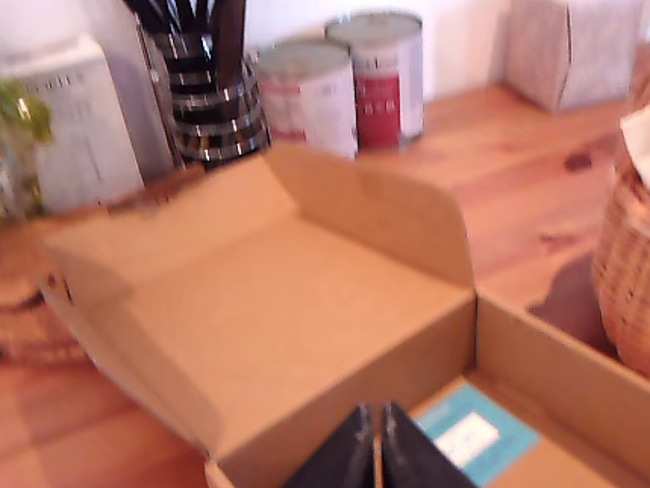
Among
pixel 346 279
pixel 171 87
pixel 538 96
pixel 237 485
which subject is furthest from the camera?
pixel 538 96

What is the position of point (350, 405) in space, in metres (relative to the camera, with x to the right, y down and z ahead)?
(0.014, 0.091, 0.381)

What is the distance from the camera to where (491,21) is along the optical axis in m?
0.819

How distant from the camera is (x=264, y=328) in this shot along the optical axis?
1.354 feet

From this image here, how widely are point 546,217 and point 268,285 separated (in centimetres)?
26.1

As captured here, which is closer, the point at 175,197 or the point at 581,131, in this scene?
the point at 175,197

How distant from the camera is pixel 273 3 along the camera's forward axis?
0.704 m

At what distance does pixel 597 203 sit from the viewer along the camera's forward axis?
584 millimetres

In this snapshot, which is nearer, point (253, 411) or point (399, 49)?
point (253, 411)

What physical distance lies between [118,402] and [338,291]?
16.0 centimetres

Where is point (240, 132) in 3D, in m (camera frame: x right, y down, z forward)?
(-0.078, -0.102, 0.641)

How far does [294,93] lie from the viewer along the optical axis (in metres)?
0.626

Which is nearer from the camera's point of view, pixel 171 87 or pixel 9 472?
pixel 9 472

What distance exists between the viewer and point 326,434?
0.377 metres

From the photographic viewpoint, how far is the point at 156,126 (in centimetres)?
71.1

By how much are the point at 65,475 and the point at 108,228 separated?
16.4 cm

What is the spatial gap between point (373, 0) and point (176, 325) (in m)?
0.465

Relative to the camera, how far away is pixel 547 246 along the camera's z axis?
0.542 meters

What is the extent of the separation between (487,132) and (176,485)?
47.7 cm

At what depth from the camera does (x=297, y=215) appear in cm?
53.0

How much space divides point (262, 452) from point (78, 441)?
13.8cm

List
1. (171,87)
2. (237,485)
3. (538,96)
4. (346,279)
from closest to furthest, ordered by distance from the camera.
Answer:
1. (237,485)
2. (346,279)
3. (171,87)
4. (538,96)

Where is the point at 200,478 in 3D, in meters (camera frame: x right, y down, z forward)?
(-0.072, 0.135, 0.394)
